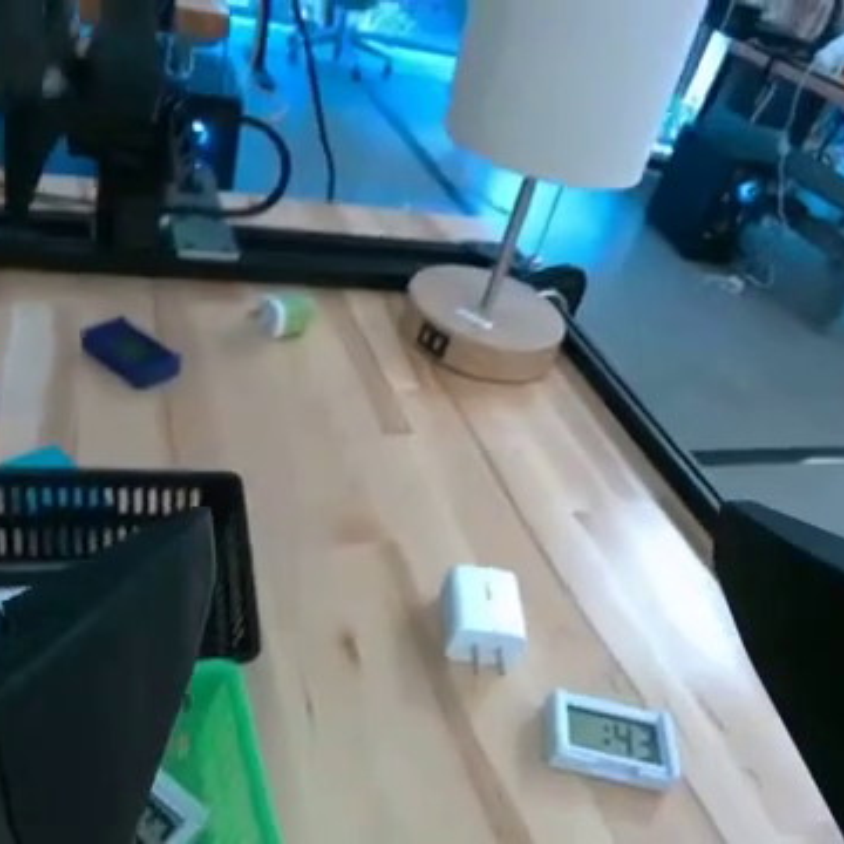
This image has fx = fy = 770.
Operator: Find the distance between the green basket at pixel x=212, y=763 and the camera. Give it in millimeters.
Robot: ~303 millimeters.
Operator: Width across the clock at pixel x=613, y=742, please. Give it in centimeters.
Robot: ~3.7 centimeters.
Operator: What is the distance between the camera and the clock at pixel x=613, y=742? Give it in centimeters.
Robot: ~36.5 centimeters.
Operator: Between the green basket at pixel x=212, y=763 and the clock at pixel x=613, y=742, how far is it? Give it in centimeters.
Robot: ~18.7 centimeters.
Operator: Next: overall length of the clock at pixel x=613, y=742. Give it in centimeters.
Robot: ~6.5 centimeters.
